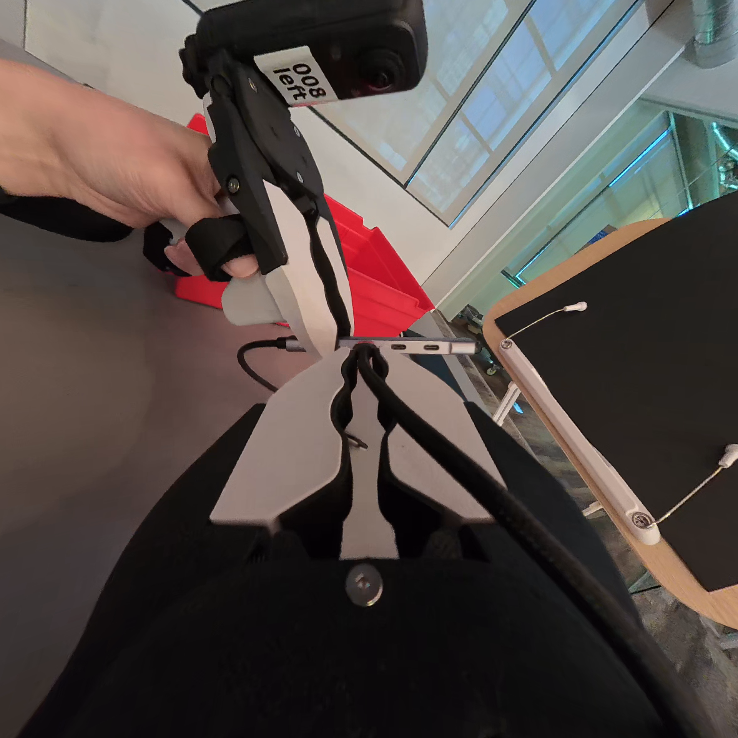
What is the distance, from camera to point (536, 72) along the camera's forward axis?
2.542 meters

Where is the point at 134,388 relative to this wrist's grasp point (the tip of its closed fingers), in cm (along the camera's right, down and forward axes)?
(-15.7, 2.0, 6.4)

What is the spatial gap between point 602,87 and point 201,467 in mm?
4044

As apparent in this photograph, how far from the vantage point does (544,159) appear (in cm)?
289.4

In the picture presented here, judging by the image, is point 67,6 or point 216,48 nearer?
point 216,48

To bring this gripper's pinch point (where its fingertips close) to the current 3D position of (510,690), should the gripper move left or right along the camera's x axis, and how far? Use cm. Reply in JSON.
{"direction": "right", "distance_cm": 2.0}

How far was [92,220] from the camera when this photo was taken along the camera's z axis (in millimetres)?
268

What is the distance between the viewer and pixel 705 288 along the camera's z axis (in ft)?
0.972

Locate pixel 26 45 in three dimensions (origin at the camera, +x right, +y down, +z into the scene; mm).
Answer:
(-1870, -1768, 1690)

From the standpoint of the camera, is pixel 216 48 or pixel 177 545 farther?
pixel 216 48

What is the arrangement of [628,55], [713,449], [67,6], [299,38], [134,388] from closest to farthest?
[299,38], [134,388], [713,449], [67,6], [628,55]

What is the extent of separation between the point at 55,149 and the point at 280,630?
23.2cm

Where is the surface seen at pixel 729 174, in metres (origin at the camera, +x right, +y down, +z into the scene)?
(3.418, -1.843, 2.937)

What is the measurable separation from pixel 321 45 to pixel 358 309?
0.780 feet

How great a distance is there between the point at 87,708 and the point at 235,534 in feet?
0.086

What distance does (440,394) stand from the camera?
0.100 m

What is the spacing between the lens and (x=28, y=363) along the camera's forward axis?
0.595ft

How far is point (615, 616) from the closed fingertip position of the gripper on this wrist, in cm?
11.4

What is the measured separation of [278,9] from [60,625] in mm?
280

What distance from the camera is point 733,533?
21.9 cm

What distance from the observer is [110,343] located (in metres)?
0.220

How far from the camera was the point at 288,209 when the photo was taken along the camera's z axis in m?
0.154

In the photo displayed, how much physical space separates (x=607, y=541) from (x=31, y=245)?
327.9 cm

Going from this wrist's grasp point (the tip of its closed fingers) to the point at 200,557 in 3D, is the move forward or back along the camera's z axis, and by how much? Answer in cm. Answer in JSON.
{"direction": "back", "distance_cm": 8.8}

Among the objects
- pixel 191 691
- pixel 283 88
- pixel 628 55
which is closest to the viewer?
pixel 191 691

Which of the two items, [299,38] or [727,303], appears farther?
[727,303]

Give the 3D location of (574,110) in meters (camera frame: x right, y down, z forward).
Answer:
(1.832, -2.301, 2.760)
